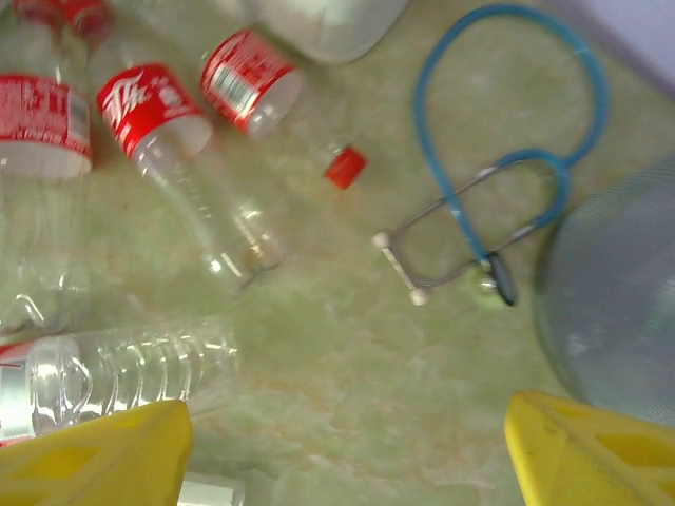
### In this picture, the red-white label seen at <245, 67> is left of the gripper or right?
Relative to the gripper, the red-white label seen at <245, 67> is on the left.

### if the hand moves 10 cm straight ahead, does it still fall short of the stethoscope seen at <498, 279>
yes

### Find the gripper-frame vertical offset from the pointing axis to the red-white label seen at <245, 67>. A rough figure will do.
In the tool frame, the vertical correction needed to align with the red-white label seen at <245, 67> is 7 cm up.

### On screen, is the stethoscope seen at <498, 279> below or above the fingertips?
In the picture, the stethoscope seen at <498, 279> is above the fingertips.

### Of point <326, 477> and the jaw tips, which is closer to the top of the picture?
The jaw tips are nearer the top of the picture than point <326, 477>.

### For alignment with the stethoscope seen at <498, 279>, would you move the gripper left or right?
For alignment with the stethoscope seen at <498, 279>, the direction of travel is right.

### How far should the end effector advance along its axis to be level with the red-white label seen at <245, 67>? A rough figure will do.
In the pointing direction, the distance still to close between the jaws and the red-white label seen at <245, 67> is 23 cm.

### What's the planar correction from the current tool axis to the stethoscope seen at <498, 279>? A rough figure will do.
To center the stethoscope seen at <498, 279> on the tool axis, the gripper moves 12 cm right and 8 cm down.

